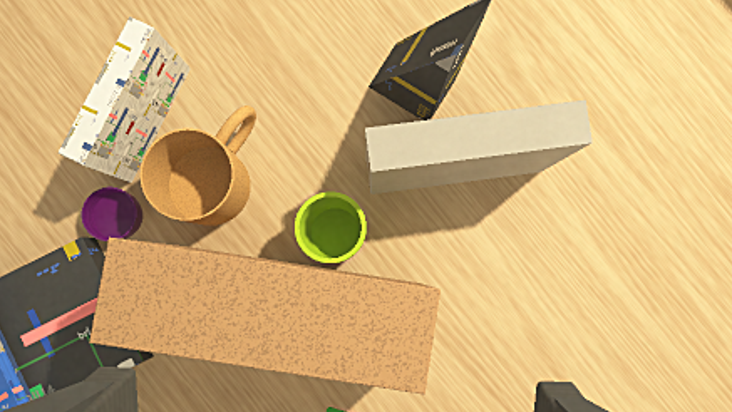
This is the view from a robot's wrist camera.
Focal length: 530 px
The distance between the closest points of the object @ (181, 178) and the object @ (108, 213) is 26 mm.
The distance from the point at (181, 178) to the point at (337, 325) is 232 mm.
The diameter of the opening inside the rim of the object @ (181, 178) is 70 mm.
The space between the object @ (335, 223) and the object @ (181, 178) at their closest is 55 mm.
